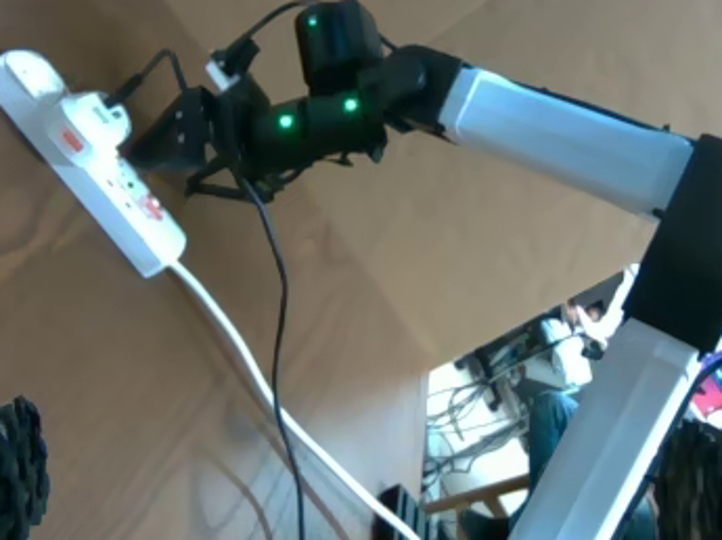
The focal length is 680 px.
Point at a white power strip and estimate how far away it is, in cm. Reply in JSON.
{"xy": [21, 80], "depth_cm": 51.9}
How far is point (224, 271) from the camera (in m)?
0.678
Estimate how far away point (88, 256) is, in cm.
51.9
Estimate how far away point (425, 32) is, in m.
0.888
